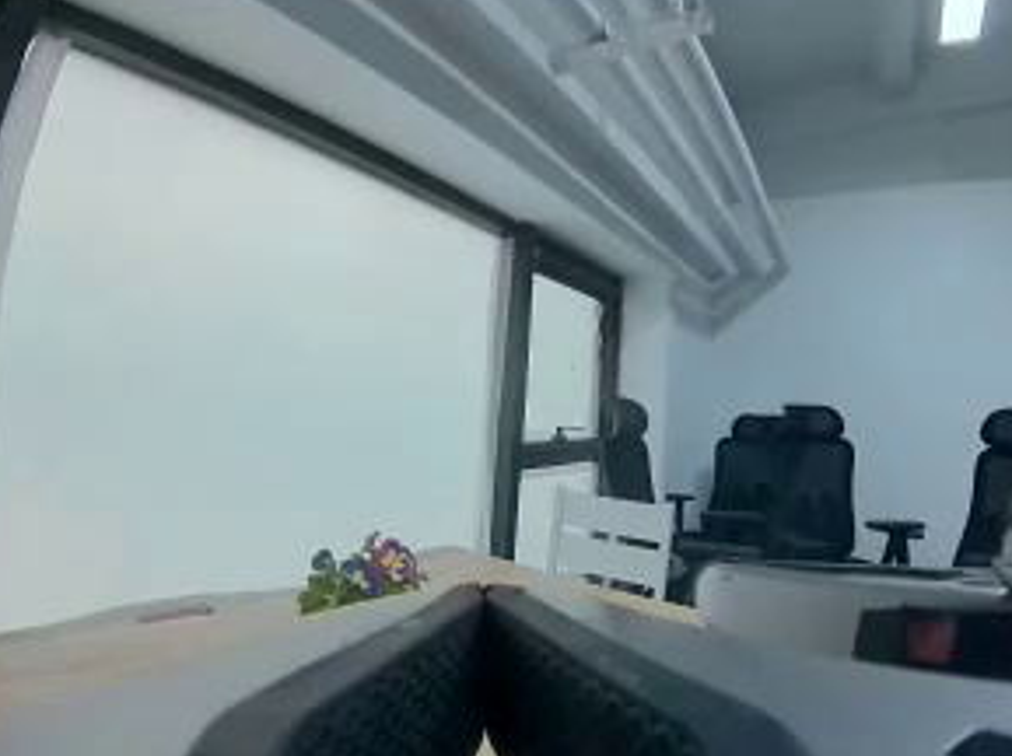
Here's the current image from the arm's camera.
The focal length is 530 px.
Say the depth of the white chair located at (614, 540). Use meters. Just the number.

1.421

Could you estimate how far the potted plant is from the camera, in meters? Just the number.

0.693

